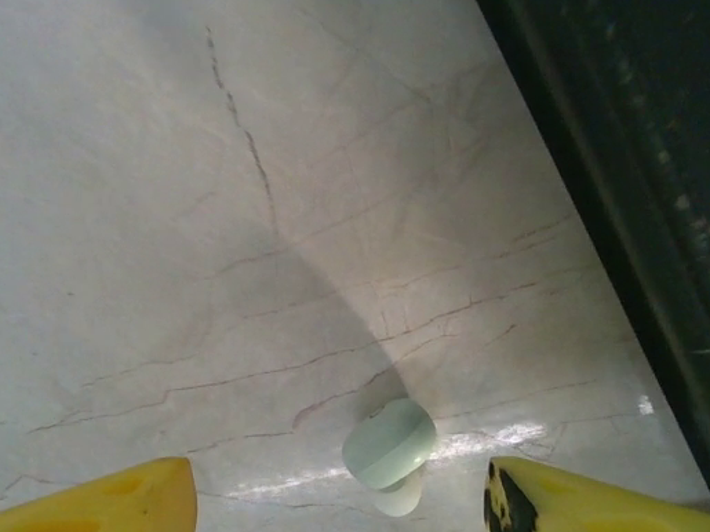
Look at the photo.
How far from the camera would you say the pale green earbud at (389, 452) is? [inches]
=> 4.3
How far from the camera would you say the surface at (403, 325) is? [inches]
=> 4.6
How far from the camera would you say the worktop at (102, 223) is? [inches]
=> 5.0
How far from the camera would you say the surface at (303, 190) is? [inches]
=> 4.5
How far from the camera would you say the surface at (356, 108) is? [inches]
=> 4.3
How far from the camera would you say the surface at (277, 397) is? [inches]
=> 5.1
